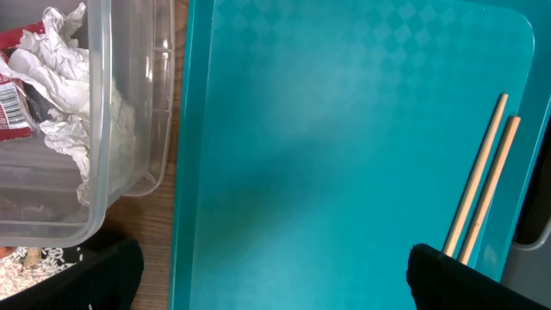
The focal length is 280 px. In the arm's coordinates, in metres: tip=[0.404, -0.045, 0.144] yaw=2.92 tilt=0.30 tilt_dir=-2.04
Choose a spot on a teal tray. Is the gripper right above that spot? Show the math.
Teal tray: pixel (343, 89)
Going straight down, the gripper lands at: (262, 167)
Error right in the image ≈ 0.067 m
Error up in the image ≈ 0.065 m
Image right, in the arm's axes = (cos(yaw), sin(yaw)) = (cos(2.92), sin(2.92)) = (-0.976, 0.220)
Image up, in the arm's axes = (-sin(yaw), cos(yaw)) = (-0.220, -0.976)
Move = error right × image right + error up × image up = 0.067 × (-0.976, 0.220) + 0.065 × (-0.220, -0.976) = (-0.080, -0.049) m
Target = tip + move = (0.404, -0.045) + (-0.080, -0.049) = (0.324, -0.094) m
Length of the move = √((-0.080)² + (-0.049)²) = 0.094 m
Lined up (within 0.02 m)? 0.094 ≥ 0.02, so no
